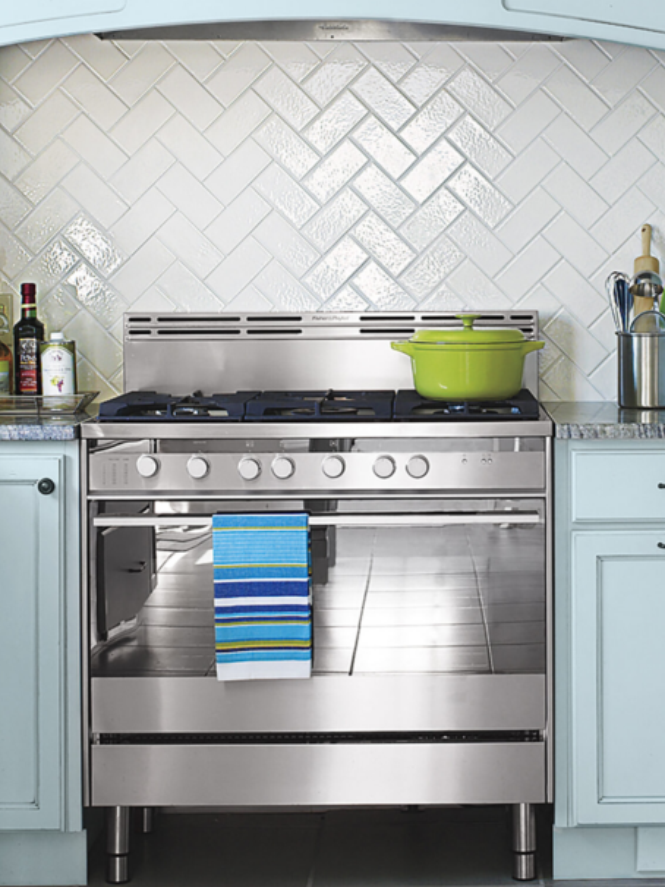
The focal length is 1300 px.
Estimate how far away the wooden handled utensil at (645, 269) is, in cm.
320.3
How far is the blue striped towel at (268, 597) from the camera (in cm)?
266.6
